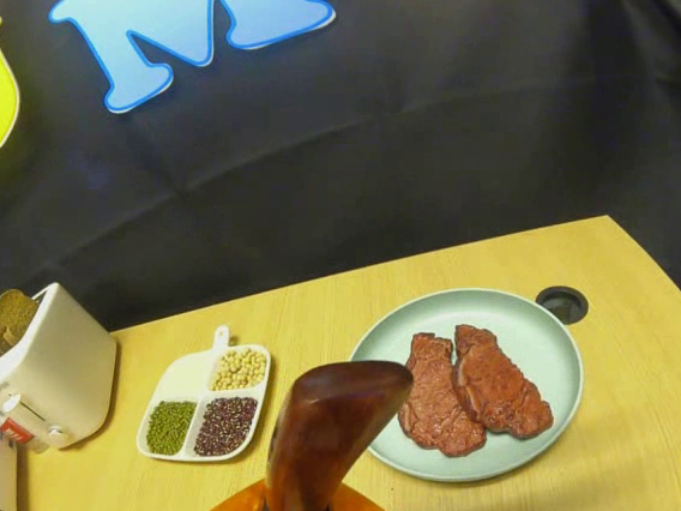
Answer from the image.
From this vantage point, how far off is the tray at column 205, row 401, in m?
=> 0.397 meters
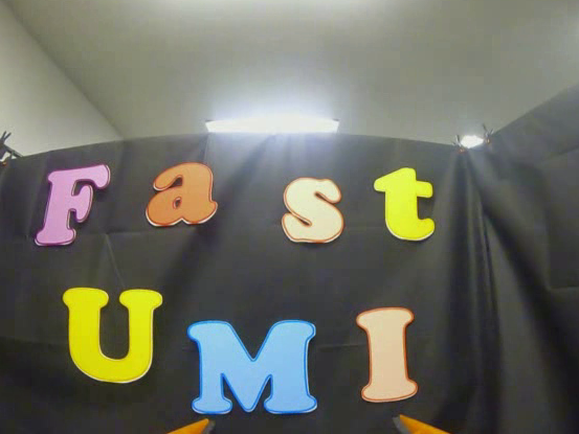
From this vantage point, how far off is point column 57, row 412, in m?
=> 0.663 meters
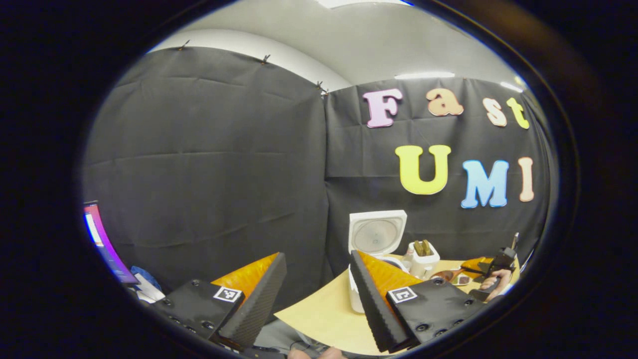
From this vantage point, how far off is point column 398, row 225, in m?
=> 0.627 meters
